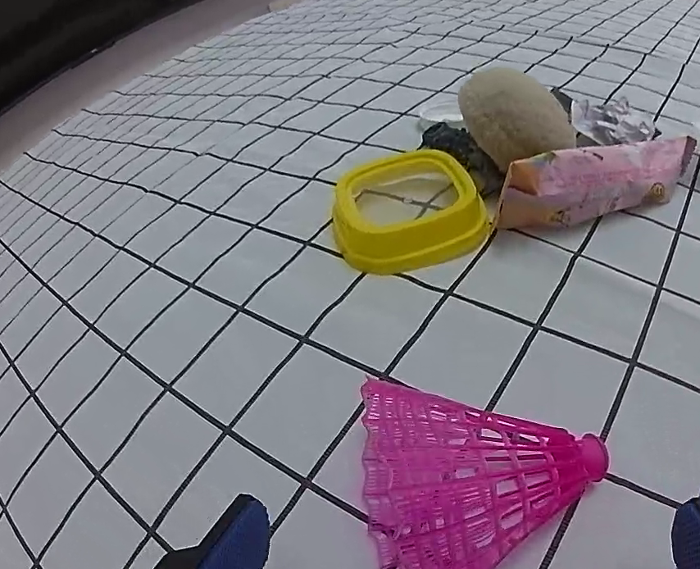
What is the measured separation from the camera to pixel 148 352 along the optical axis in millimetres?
217

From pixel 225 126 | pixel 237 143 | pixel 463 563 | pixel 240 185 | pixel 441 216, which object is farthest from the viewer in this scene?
pixel 225 126

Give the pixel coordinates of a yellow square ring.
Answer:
(411, 213)

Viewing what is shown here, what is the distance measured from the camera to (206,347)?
0.690 feet

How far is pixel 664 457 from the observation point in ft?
0.431

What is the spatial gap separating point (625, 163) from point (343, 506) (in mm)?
196

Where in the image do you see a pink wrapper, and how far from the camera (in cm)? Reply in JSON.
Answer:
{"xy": [595, 180], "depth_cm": 20.6}

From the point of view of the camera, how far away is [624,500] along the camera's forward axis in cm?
12.5

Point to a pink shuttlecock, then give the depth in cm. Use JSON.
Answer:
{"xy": [464, 475], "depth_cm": 11.7}

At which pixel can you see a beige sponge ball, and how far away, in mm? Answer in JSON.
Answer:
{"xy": [513, 111], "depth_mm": 211}

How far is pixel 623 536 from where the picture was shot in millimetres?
117

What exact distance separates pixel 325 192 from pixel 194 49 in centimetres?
53.2

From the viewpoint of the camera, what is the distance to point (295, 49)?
20.70 inches

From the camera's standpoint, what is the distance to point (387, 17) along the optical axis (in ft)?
1.896

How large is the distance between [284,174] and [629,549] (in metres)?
0.268

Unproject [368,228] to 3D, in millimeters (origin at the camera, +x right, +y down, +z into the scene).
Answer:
(7, -24, 215)

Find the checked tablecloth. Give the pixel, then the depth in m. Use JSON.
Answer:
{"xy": [144, 270], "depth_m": 0.264}

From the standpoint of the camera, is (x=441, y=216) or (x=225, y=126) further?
(x=225, y=126)

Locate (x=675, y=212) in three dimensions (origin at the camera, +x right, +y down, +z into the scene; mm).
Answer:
(164, -43, 219)

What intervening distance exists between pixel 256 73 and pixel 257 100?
0.089 metres

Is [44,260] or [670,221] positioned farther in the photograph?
[44,260]

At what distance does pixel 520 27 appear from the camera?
485 mm
